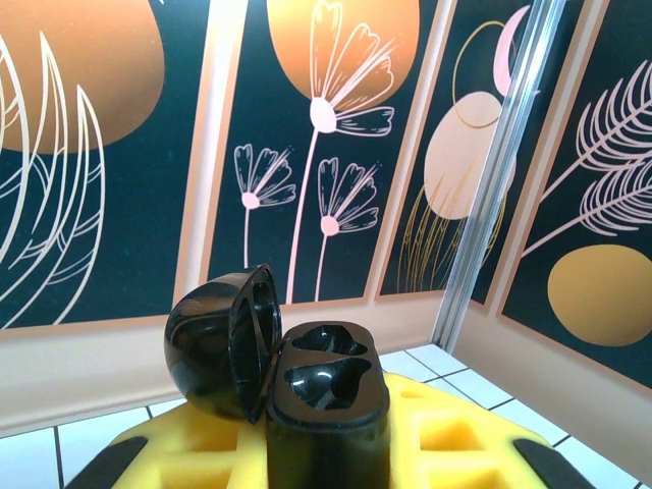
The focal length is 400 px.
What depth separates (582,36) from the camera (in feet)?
2.37

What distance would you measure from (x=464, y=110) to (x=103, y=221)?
62.9 centimetres

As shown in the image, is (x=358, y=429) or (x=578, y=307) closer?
(x=358, y=429)

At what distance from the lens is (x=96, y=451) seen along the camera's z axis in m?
0.44

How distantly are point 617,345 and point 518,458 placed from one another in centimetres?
79.1

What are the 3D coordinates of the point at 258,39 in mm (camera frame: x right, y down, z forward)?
(-80, -253, 487)

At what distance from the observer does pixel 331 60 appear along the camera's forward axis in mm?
554

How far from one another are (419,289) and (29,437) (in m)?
0.68

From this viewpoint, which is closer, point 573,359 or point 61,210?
point 61,210

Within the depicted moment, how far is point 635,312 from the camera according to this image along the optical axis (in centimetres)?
65.9

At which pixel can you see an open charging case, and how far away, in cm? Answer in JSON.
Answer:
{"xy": [326, 397], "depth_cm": 7.7}

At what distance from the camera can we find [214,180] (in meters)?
0.52

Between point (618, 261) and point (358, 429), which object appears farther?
point (618, 261)

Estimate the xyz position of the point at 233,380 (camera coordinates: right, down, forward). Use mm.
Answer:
(-14, 20, 61)

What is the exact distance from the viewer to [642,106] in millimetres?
651

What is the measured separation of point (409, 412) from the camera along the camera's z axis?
0.07 metres

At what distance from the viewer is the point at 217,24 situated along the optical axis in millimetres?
456

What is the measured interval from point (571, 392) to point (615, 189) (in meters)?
0.37
